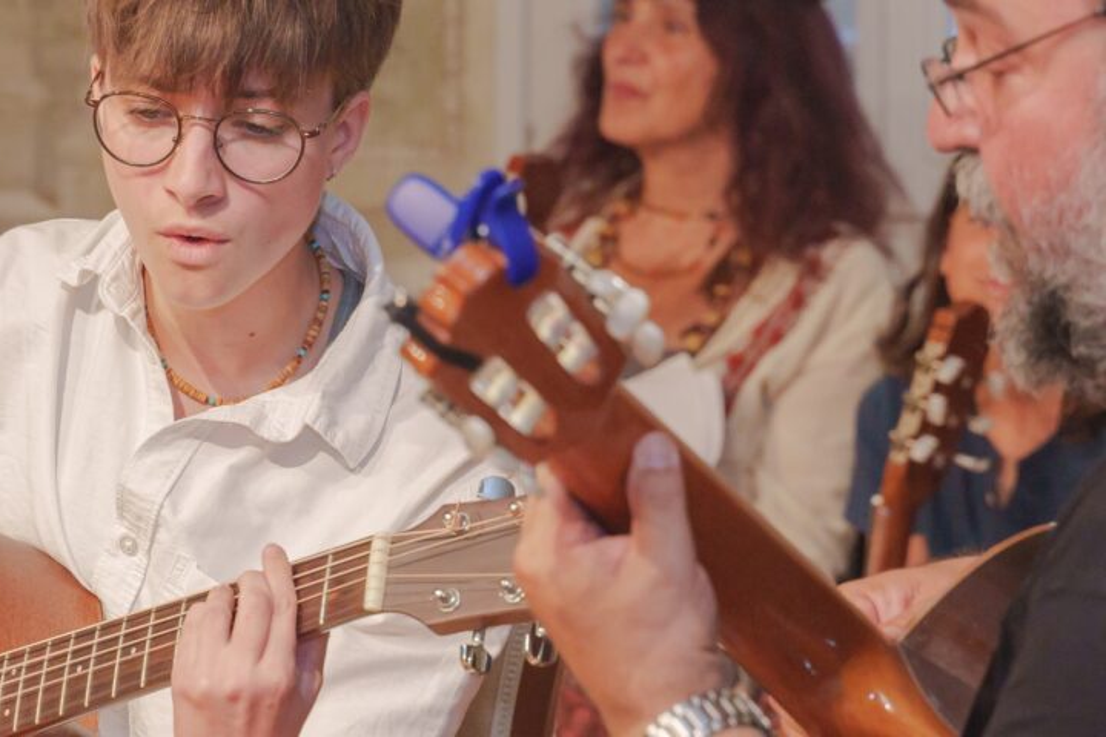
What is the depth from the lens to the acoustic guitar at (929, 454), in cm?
290.0
